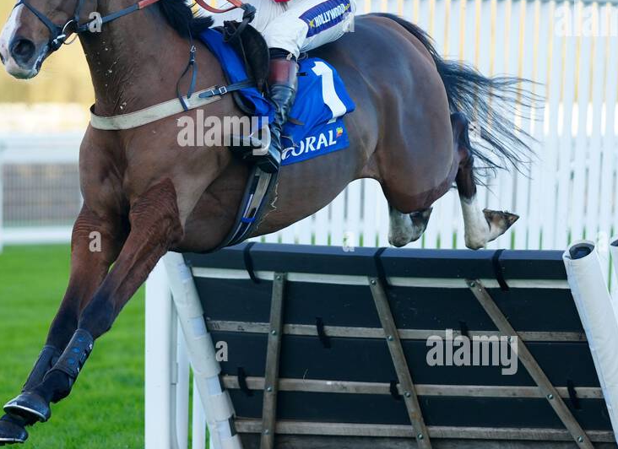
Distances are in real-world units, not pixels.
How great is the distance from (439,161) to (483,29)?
1588 mm

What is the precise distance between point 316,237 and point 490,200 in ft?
3.06

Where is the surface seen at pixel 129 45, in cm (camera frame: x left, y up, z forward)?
(65, 64, 934)

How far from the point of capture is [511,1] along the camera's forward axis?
1307 cm

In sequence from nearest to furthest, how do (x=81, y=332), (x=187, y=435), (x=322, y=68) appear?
(x=81, y=332) < (x=322, y=68) < (x=187, y=435)

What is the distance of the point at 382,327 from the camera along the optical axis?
1126cm

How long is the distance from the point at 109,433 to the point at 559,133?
3007mm

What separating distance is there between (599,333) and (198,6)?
2462 mm

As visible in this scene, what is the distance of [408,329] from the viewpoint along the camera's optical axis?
11.1 metres

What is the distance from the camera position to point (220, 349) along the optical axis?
11945mm

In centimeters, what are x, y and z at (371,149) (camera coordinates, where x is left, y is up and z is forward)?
(-26, 32, 1102)

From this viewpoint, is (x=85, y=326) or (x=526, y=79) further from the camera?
(x=526, y=79)

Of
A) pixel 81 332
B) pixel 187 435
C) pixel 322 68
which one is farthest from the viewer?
pixel 187 435

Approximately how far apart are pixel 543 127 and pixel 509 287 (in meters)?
2.40

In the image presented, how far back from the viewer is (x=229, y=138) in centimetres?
947

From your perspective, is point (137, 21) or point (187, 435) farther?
point (187, 435)

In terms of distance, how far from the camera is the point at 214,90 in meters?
9.56

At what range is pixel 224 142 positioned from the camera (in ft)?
31.0

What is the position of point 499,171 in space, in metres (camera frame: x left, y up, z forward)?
(-0.96, 0.27, 13.17)

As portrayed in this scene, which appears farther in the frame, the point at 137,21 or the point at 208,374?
the point at 208,374

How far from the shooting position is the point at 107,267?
30.7ft

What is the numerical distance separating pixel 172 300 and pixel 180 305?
0.36 meters

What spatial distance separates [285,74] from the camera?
9.99 metres
